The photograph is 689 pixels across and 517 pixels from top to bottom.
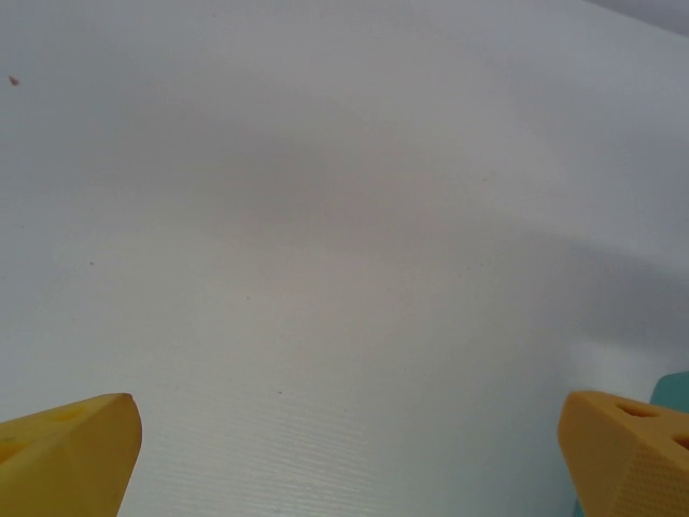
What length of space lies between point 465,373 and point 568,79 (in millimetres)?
272

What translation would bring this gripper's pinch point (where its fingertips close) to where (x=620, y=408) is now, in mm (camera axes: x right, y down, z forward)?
(51, -6, -14)

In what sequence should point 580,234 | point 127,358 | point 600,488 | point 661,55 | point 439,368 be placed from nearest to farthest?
1. point 600,488
2. point 127,358
3. point 439,368
4. point 580,234
5. point 661,55

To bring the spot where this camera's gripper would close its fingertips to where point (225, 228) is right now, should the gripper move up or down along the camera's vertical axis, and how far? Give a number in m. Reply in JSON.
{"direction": "up", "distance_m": 0.053}

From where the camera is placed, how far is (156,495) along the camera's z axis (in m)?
0.219

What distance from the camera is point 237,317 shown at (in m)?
0.253

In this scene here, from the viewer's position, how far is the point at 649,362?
0.302 metres

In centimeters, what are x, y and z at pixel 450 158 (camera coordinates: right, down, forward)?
(8.2, -7.4, 31.5)

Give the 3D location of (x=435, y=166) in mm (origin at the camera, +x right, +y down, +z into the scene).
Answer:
(70, -68, 310)

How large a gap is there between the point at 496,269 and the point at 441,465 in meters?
0.135

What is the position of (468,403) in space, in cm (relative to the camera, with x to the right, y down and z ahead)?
(8.1, 9.2, 26.8)

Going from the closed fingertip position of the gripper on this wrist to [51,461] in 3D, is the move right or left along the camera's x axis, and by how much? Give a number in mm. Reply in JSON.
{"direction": "left", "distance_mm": 49}

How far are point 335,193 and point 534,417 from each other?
198 millimetres

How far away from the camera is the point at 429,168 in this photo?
1.013ft

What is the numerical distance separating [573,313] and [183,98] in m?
0.311

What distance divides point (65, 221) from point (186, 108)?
0.344 feet

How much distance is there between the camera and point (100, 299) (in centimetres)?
24.0

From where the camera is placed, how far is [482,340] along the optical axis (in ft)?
0.922

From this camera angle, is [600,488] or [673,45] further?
[673,45]

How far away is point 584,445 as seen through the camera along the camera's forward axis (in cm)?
8.5

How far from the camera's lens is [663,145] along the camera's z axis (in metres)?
0.362

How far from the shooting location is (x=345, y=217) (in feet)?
0.935

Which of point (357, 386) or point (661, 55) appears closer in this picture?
point (357, 386)

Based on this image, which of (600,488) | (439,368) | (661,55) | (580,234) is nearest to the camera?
(600,488)

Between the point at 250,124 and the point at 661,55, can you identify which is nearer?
the point at 250,124

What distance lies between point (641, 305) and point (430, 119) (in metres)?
0.212

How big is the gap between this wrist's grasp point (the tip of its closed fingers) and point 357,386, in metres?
0.169
